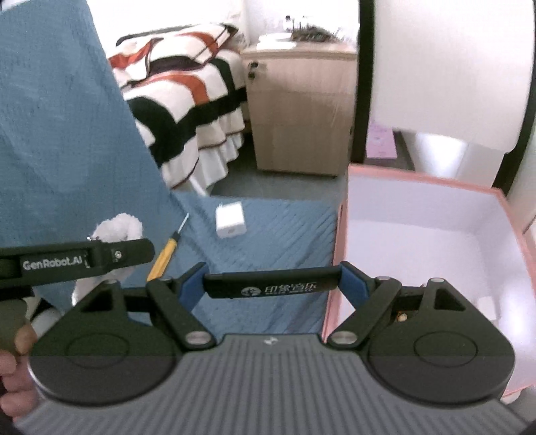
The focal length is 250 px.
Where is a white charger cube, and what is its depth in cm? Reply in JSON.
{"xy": [230, 221], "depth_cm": 44.1}
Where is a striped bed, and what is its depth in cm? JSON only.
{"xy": [188, 100], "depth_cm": 65.8}
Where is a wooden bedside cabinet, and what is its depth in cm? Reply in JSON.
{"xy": [302, 110], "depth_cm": 91.6}
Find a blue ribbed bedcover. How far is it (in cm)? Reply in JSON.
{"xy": [275, 234], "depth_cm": 44.5}
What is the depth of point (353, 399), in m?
0.036
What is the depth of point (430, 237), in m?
0.407
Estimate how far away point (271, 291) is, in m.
0.122
